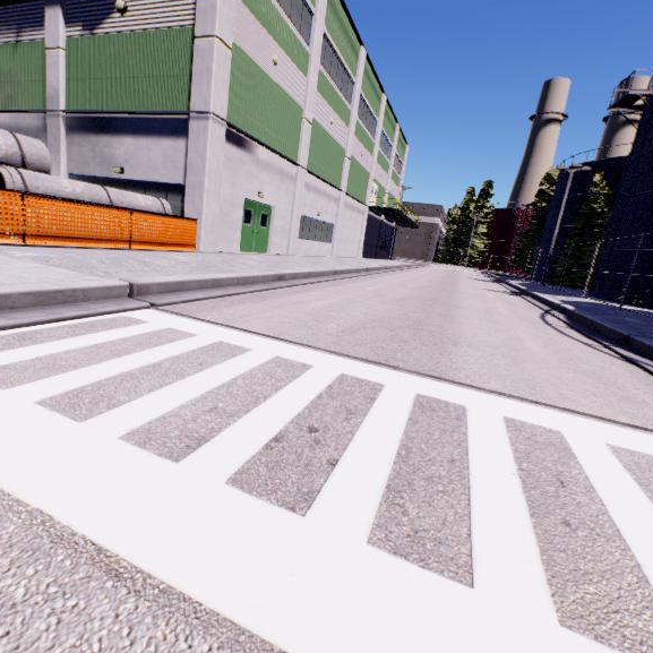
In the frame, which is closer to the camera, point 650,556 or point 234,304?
point 650,556

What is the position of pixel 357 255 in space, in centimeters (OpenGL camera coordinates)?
(301, 719, -3627)

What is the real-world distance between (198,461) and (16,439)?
931 millimetres

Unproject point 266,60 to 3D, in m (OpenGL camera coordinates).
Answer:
(-2.68, 11.80, -15.68)

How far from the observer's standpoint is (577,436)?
2890 mm

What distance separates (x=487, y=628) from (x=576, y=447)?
1.91 meters

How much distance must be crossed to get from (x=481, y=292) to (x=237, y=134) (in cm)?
1240

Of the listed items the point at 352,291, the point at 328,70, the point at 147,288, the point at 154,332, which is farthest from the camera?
the point at 328,70

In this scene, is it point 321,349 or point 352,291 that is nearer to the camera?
point 321,349

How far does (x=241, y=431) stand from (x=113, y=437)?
69 cm

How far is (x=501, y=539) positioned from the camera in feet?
5.53

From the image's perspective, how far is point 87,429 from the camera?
1990 mm

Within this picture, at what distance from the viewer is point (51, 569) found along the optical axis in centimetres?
121

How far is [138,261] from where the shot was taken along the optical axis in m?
9.20

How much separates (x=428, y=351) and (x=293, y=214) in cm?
1789

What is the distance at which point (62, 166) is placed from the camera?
52.1ft

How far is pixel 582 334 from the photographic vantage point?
8108 millimetres

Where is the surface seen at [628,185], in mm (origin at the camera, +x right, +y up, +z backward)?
(17887, 8421, -21911)

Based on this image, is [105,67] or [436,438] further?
[105,67]

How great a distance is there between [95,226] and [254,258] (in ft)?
20.8

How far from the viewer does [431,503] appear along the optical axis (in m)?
1.85

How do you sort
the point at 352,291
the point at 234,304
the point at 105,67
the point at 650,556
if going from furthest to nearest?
the point at 105,67, the point at 352,291, the point at 234,304, the point at 650,556

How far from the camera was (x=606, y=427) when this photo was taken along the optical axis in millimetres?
3153
